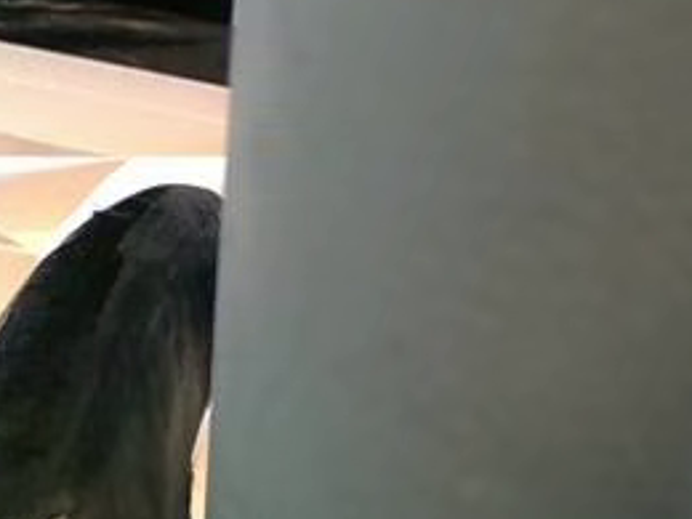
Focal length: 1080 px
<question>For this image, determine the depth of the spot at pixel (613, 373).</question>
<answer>60 millimeters</answer>
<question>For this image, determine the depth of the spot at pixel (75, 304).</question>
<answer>72 millimeters</answer>
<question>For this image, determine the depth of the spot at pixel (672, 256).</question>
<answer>56 millimeters</answer>
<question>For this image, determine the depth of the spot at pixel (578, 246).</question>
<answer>57 millimeters</answer>
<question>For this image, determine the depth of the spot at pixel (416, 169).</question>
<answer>59 millimeters</answer>
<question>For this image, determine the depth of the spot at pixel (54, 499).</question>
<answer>62 millimeters</answer>
